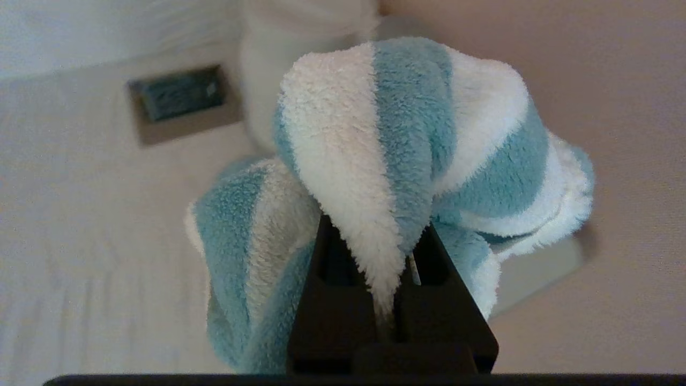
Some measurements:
What's the range from the camera to pixel (579, 289)? -> 0.262m
Give me the depth of pixel (582, 271). -> 0.254m
quick q: pixel (608, 179) farther from cam than pixel (528, 274)? -> no
